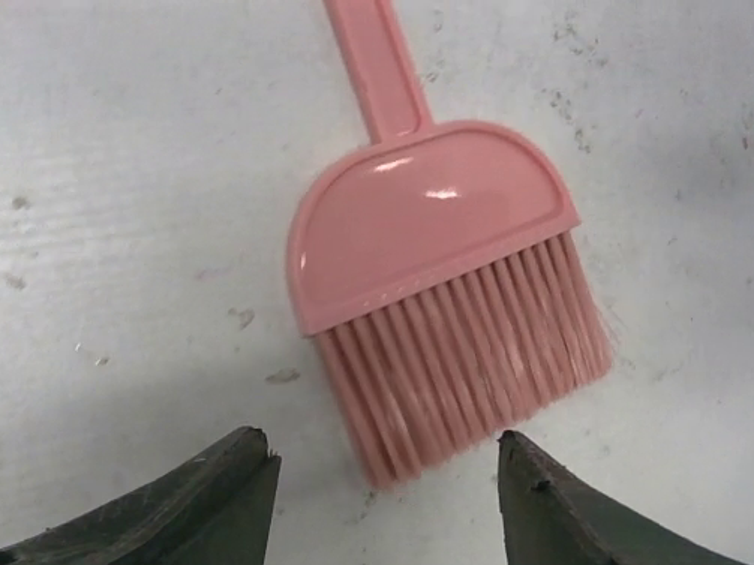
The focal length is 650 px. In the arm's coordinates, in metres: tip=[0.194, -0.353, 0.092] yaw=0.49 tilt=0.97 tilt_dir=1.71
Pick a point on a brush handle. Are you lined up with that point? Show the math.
Brush handle: pixel (366, 41)
Spot straight below the gripper: (286, 418)
Gap right in the picture ≈ 0.025 m
Gap up in the picture ≈ 0.133 m
Picture right, in the arm's axes = (cos(yaw), sin(yaw)) = (cos(0.49), sin(0.49)) = (0.882, 0.471)
Picture up, in the arm's axes = (-sin(yaw), cos(yaw)) = (-0.471, 0.882)
Move = gap right * picture right + gap up * picture up = 0.025 * (0.882, 0.471) + 0.133 * (-0.471, 0.882) = (-0.041, 0.129) m
Goal = tip + move = (0.194, -0.353) + (-0.041, 0.129) = (0.153, -0.224) m
Length of the move = sqrt((-0.041)^2 + 0.129^2) = 0.135 m
Lined up (within 0.02 m)? 0.135 >= 0.02, so no
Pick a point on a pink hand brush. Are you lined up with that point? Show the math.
Pink hand brush: pixel (445, 307)
Spot straight below the gripper: (286, 418)
Gap right in the picture ≈ 0.060 m
Gap up in the picture ≈ 0.040 m
Picture right, in the arm's axes = (cos(yaw), sin(yaw)) = (cos(0.49), sin(0.49)) = (0.882, 0.471)
Picture up, in the arm's axes = (-sin(yaw), cos(yaw)) = (-0.471, 0.882)
Move = gap right * picture right + gap up * picture up = 0.060 * (0.882, 0.471) + 0.040 * (-0.471, 0.882) = (0.034, 0.064) m
Goal = tip + move = (0.194, -0.353) + (0.034, 0.064) = (0.228, -0.289) m
Length of the move = sqrt(0.034^2 + 0.064^2) = 0.072 m
Lined up (within 0.02 m)? 0.072 >= 0.02, so no
